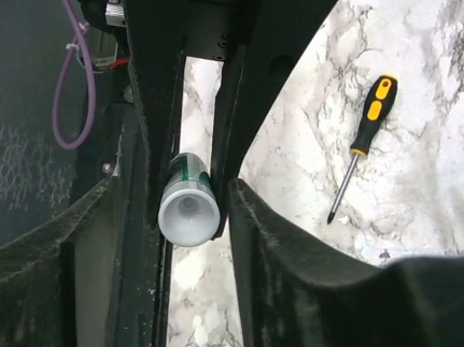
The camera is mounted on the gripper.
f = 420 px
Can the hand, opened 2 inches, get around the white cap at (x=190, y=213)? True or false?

True

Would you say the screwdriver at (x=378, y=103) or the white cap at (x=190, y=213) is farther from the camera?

screwdriver

